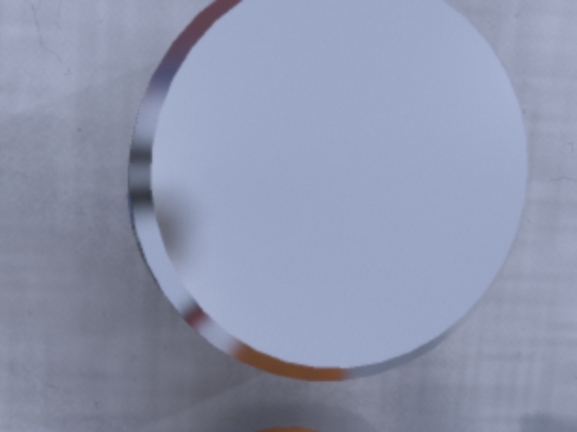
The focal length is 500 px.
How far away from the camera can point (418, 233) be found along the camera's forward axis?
11.1 cm

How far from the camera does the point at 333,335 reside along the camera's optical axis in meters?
0.104

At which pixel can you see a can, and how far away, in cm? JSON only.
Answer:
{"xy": [329, 169], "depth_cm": 10.5}

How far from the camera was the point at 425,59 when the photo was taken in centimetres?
11.2

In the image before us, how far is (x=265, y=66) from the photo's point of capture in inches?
4.00

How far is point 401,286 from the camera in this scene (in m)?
0.109

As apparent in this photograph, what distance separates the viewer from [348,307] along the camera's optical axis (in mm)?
106

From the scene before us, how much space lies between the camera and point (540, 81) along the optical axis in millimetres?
164

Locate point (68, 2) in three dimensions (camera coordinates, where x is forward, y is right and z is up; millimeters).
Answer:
(123, -54, 52)

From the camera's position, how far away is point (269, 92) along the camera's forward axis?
0.102 m
